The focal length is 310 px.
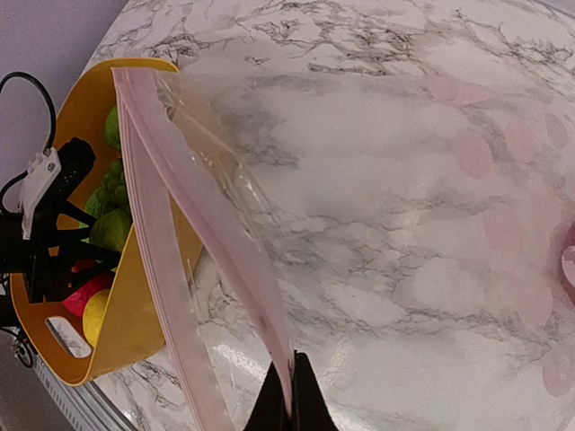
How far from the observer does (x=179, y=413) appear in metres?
0.289

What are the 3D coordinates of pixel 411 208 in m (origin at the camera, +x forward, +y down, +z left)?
(0.249, -0.003, -0.112)

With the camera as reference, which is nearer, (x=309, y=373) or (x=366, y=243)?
(x=309, y=373)

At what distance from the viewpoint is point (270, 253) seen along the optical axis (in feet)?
0.941

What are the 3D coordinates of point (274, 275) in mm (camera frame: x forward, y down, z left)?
(282, 58, 5)

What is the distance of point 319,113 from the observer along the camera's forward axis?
0.974 ft

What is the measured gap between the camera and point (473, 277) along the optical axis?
21.9cm

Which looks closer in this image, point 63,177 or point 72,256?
point 63,177

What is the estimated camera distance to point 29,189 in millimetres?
204

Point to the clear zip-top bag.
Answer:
(404,225)

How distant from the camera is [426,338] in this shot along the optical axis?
224mm

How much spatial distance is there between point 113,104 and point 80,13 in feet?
1.384

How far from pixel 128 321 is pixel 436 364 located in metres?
0.260

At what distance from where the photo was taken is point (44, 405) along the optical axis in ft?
1.270

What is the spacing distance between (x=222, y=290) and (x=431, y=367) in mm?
208

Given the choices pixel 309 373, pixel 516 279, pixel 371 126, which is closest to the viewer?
pixel 309 373

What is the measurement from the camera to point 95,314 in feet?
0.855

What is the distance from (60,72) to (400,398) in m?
0.804
